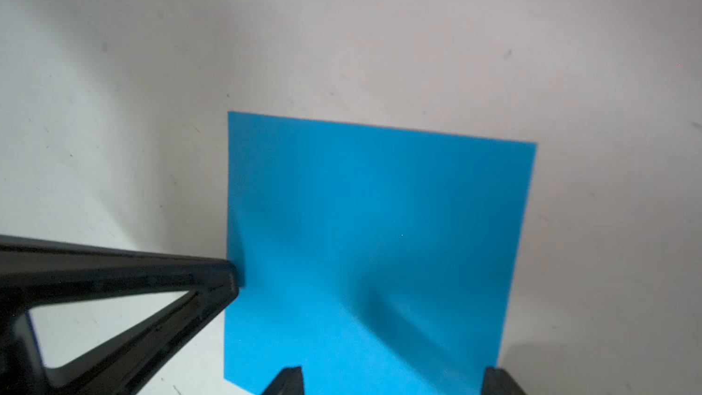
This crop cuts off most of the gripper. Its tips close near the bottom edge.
Input: What's the approach-axis offset to the blue square paper @ (376,218) from the fingertips?
Output: 35 millimetres
Input: The blue square paper @ (376,218) sideways from the fingers: how far?
Output: left: 5 millimetres
Input: What's the end-effector-frame vertical offset between the gripper's line and the blue square paper @ (376,218)?
Output: up: 35 millimetres
